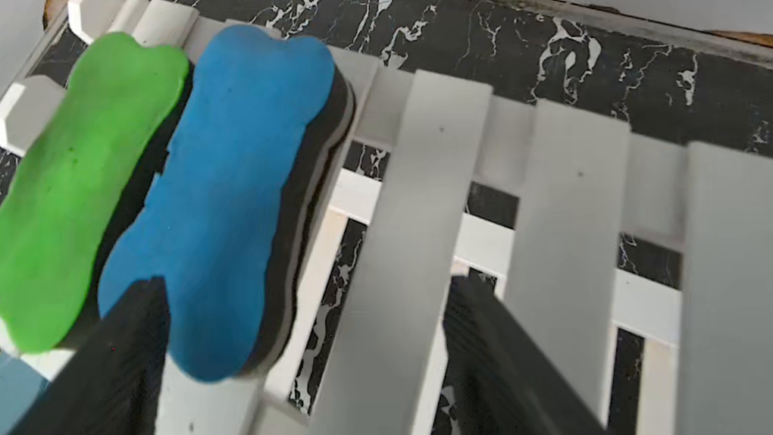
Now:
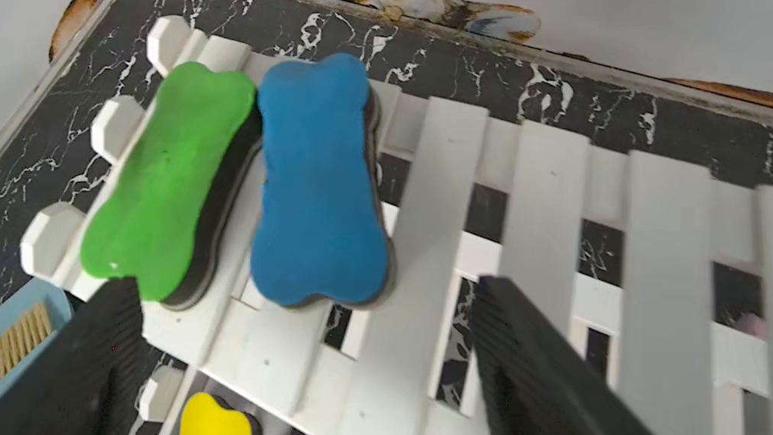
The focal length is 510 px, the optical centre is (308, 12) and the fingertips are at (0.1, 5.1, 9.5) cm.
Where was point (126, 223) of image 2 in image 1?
[15, 245]
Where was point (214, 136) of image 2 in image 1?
[133, 130]
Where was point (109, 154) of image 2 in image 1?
[17, 149]
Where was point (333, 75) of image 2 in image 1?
[287, 47]
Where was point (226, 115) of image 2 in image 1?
[150, 103]
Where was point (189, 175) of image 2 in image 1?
[97, 182]
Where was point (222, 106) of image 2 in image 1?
[147, 90]
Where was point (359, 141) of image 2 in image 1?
[292, 145]
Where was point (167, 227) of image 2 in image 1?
[63, 251]
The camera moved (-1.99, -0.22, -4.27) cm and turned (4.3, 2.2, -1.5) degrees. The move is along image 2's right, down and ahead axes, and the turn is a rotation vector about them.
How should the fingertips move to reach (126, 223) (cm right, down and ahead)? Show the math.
Same point in image 1: (15, 245)
Lens distortion: small
With the camera's turn undone = (15, 245) rotated by (-4.3, -2.2, 1.5) degrees = (-31, 291)
Disparity in x = -31 - 126 = -157 px
Pixels from centre = -31 - 308 = -339 px
Depth = (focal length * move right - pixels from centre * move ahead) / disparity = (510 * (-1.99) - (-339) * (-4.27)) / (-157) = (-1014.9 - 1447.53) / (-157) = -2462.43 / (-157) = 15.7 cm
Right of the camera ≈ -5.6 cm
Down from the camera ≈ 6.1 cm
Offset = (right, down, depth) - fingertips = (-5.6, 6.1, 15.7) - (0.1, 5.1, 9.5) = (-5.7, 1.0, 6.2) cm
Would the fingertips close on that exact spot? no
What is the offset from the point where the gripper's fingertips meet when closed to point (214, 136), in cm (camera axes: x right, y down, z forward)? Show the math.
Same point in image 1: (133, 130)
Lens distortion: small
With the camera's turn undone = (133, 130) rotated by (-4.3, -2.2, 1.5) degrees = (103, 168)
Disparity in x = 103 - 214 = -111 px
Pixels from centre = 103 - 308 = -205 px
Depth = (focal length * move right - pixels from centre * move ahead) / disparity = (510 * (-1.99) - (-205) * (-4.27)) / (-111) = (-1014.9 - 875.35) / (-111) = -1890.25 / (-111) = 17.0 cm
Right of the camera ≈ -3.1 cm
Down from the camera ≈ 3.8 cm
Offset = (right, down, depth) - fingertips = (-3.1, 3.8, 17.0) - (0.1, 5.1, 9.5) = (-3.2, -1.3, 7.5) cm
Would the fingertips close on that exact spot? no
